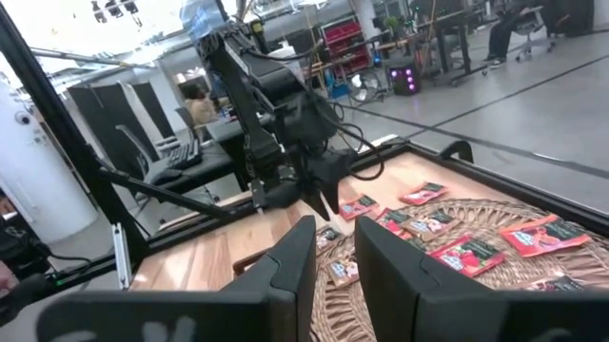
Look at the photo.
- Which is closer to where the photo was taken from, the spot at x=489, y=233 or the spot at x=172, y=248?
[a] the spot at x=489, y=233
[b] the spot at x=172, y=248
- a
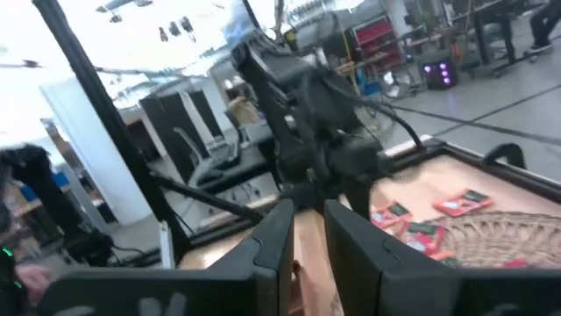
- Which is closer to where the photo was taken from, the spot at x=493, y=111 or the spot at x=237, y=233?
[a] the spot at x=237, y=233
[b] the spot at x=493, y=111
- a
